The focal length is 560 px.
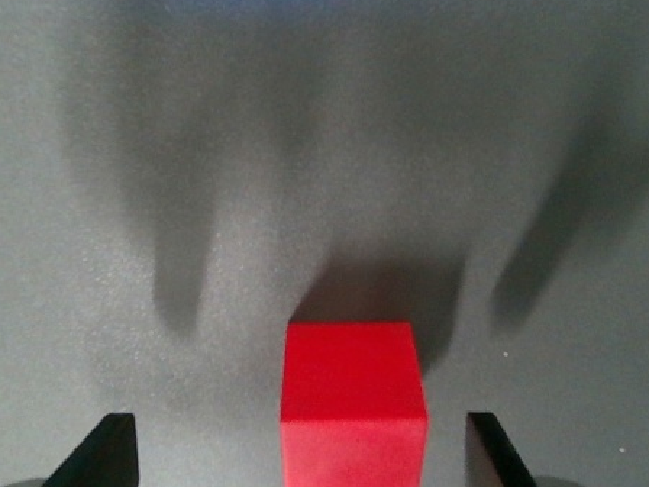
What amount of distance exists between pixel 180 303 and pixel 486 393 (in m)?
0.098

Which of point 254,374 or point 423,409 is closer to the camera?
point 423,409

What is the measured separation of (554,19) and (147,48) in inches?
3.41

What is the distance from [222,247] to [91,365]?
0.199ft

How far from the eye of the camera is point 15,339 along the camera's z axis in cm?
16.3

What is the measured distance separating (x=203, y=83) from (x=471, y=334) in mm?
101

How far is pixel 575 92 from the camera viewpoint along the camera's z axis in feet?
0.410

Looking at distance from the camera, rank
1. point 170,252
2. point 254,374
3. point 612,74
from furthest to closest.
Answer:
1. point 254,374
2. point 170,252
3. point 612,74

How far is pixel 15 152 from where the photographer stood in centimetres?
13.2

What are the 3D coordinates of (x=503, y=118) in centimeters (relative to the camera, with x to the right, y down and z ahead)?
(4.1, -2.9, 12.8)

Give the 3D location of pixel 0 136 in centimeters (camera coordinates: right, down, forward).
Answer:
(-7.5, -2.5, 13.0)

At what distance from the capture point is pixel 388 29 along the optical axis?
118 millimetres

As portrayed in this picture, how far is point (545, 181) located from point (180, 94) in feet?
0.292

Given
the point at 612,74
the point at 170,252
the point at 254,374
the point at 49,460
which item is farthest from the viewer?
the point at 49,460

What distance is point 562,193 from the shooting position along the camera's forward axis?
5.46 inches

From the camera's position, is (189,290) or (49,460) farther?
(49,460)

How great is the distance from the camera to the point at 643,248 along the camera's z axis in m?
0.148

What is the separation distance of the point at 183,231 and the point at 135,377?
5.7cm

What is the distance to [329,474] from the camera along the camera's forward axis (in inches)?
5.30

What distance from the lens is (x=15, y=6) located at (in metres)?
0.114

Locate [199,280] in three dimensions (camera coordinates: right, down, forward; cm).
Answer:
(-3.4, 1.0, 15.2)

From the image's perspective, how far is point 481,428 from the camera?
0.449 feet

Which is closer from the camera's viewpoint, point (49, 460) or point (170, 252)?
point (170, 252)
